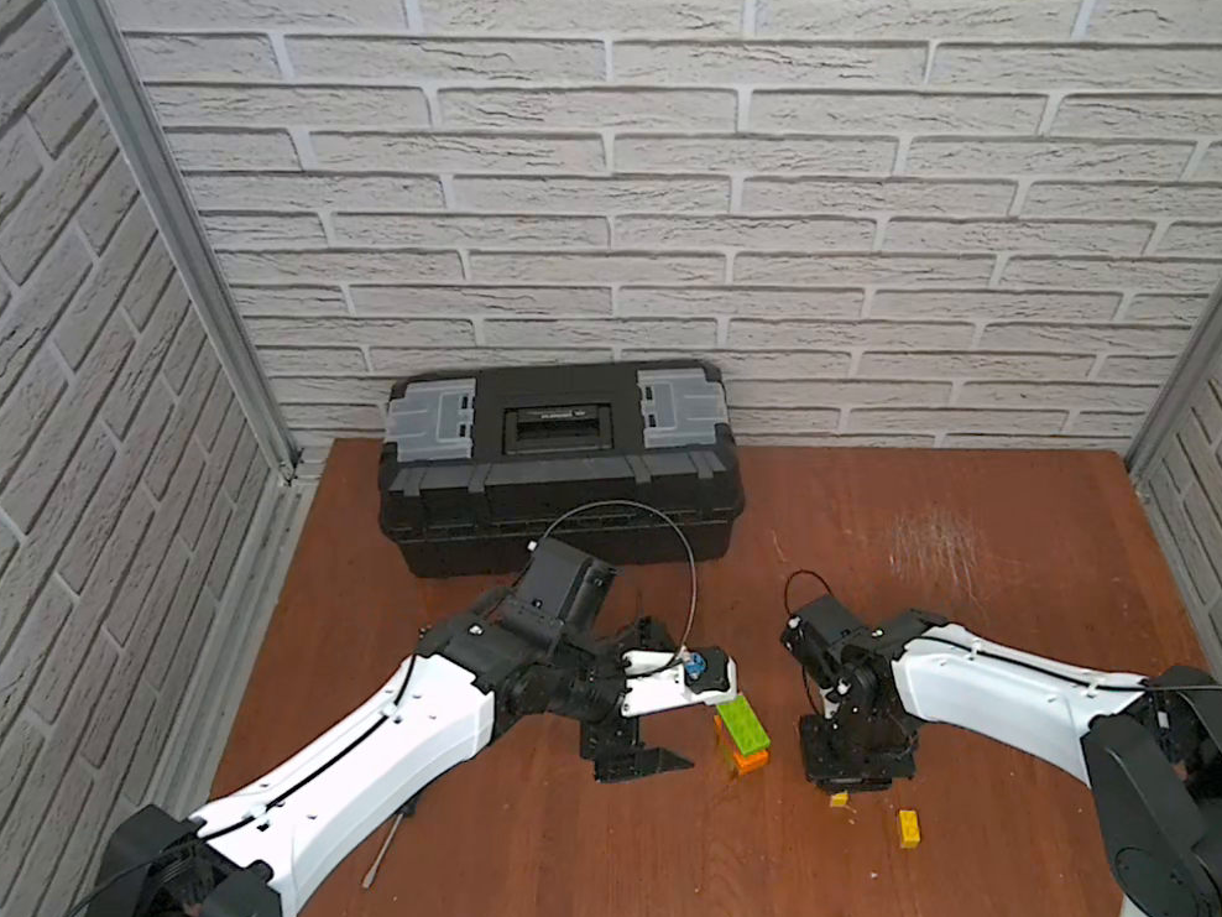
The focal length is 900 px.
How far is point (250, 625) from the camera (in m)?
1.079
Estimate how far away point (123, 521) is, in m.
0.901
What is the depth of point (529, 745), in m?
0.959
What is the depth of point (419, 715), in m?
0.539
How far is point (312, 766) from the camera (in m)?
0.490
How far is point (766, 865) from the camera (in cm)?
88.3
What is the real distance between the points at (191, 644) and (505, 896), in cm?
49.3
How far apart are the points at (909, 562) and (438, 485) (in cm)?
58.0
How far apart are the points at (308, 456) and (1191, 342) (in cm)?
116.9
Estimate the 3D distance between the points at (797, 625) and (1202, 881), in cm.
37.8
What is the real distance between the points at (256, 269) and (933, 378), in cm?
84.3
